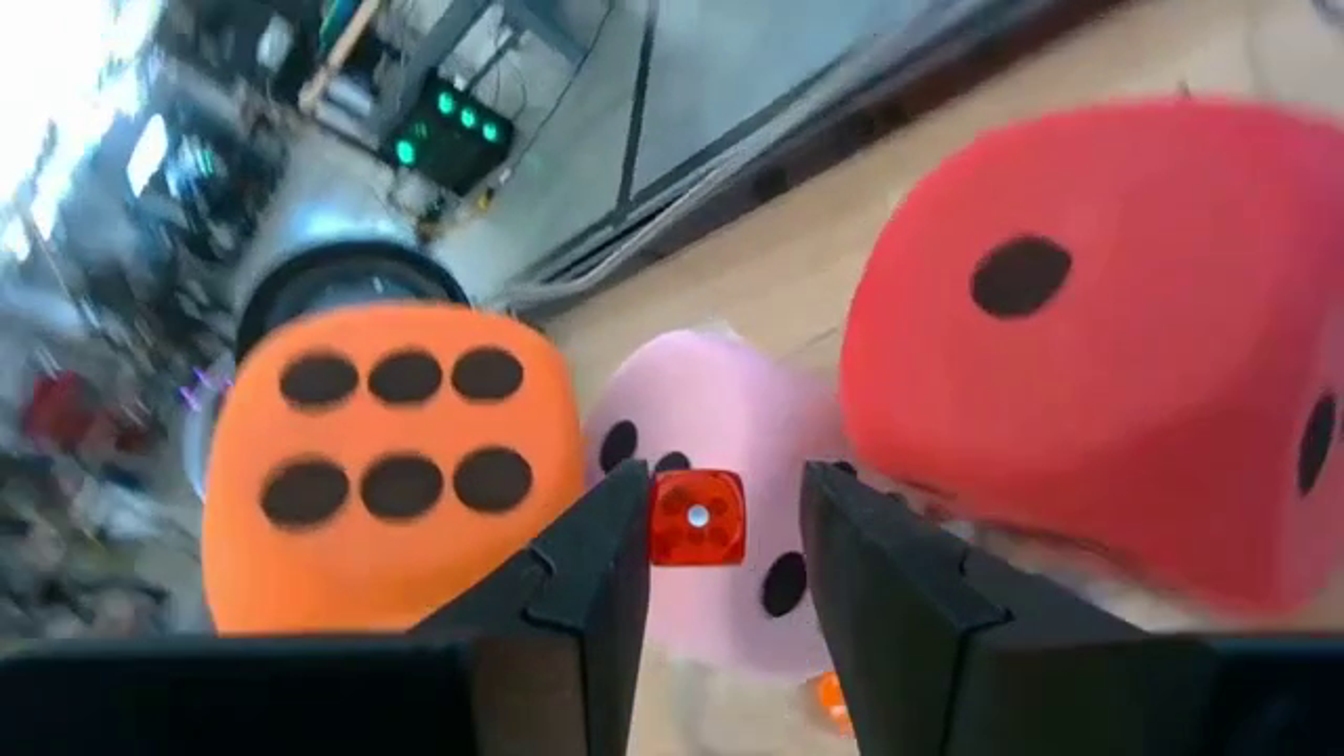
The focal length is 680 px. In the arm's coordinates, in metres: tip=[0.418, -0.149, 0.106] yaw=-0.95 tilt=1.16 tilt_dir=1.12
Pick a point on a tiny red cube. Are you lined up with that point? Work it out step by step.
Tiny red cube: pixel (694, 517)
Going straight down, the gripper lands at: (733, 491)
Gap right in the picture: about -0.001 m
Gap up in the picture: about -0.007 m
Picture right, in the arm's axes = (cos(yaw), sin(yaw)) = (cos(-0.95), sin(-0.95)) = (0.582, -0.813)
Picture up, in the arm's axes = (-sin(yaw), cos(yaw)) = (0.813, 0.582)
Move = gap right * picture right + gap up * picture up = -0.001 * (0.582, -0.813) + (-0.007) * (0.813, 0.582) = (-0.006, -0.003) m
Goal = tip + move = (0.418, -0.149) + (-0.006, -0.003) = (0.412, -0.152) m
Length of the move = sqrt((-0.006)^2 + (-0.003)^2) = 0.007 m
Lined up (within 0.02 m)? 0.007 < 0.02, so yes
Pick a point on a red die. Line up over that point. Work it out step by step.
Red die: pixel (1114, 358)
Going straight down, the gripper lands at: (733, 491)
Gap right in the picture: about 0.050 m
Gap up in the picture: about 0.018 m
Picture right, in the arm's axes = (cos(yaw), sin(yaw)) = (cos(-0.95), sin(-0.95)) = (0.582, -0.813)
Picture up, in the arm's axes = (-sin(yaw), cos(yaw)) = (0.813, 0.582)
Move = gap right * picture right + gap up * picture up = 0.050 * (0.582, -0.813) + 0.018 * (0.813, 0.582) = (0.044, -0.030) m
Goal = tip + move = (0.418, -0.149) + (0.044, -0.030) = (0.462, -0.179) m
Length of the move = sqrt(0.044^2 + (-0.030)^2) = 0.053 m
Lined up before moving (within 0.02 m)? 0.053 >= 0.02, so no
